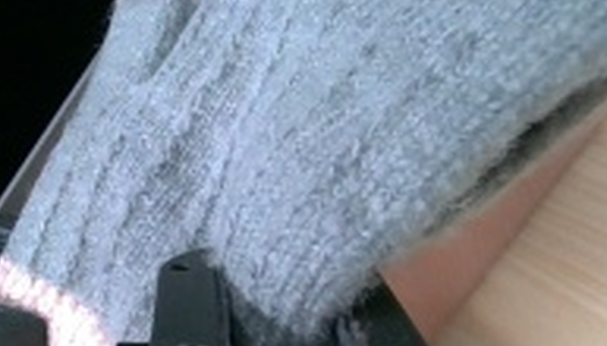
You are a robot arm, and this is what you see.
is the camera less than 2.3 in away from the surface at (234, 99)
No.
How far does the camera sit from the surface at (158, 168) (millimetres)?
About 112 mm.
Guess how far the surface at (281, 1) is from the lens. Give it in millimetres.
About 109 mm.
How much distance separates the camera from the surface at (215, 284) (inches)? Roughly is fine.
About 4 in.
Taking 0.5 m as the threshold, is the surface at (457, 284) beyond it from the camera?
No.
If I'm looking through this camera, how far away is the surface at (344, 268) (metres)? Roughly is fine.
About 0.09 m.
